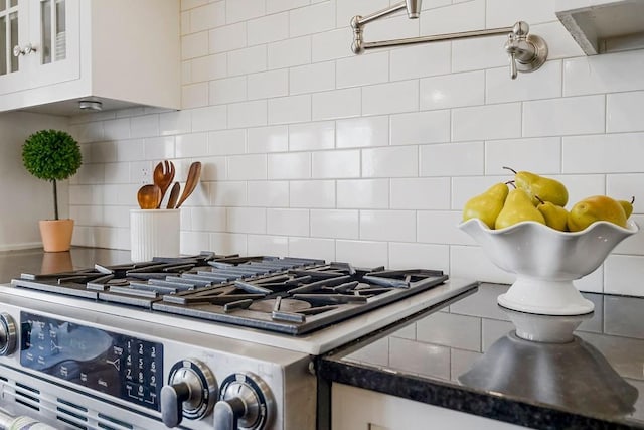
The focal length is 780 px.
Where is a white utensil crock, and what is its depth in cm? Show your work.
Position in the image: (154, 234)
Edge pixels: (131, 251), (180, 213)
Size in the image = sqrt((180 - 131)**2 + (251 - 213)**2) = 62 px
Physical size ~ 16.0 cm
Depth = focal length * physical size / size in the image = 780 * 16.0 / 62 = 201.3 cm
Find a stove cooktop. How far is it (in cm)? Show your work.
Position in the image: (244, 288)
Edge pixels: (11, 282), (443, 282)
Size in the image = 443 - 11 = 432 px
Physical size ~ 82.5 cm
Depth = focal length * physical size / size in the image = 780 * 82.5 / 432 = 149.0 cm
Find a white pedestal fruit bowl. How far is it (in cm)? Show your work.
Position in the image: (547, 261)
Edge pixels: (493, 261), (638, 229)
Size in the image = sqrt((638 - 493)**2 + (261 - 229)**2) = 148 px
Physical size ~ 26.2 cm
Depth = focal length * physical size / size in the image = 780 * 26.2 / 148 = 138.1 cm
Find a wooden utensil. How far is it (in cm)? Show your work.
Position in the image: (163, 177)
Edge pixels: (157, 208), (166, 160)
Size in the image = sqrt((166 - 157)**2 + (208 - 160)**2) = 49 px
Physical size ~ 13.6 cm
Depth = focal length * physical size / size in the image = 780 * 13.6 / 49 = 216.5 cm
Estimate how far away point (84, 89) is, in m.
1.978
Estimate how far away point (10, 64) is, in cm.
219.9
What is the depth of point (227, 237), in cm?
210.7
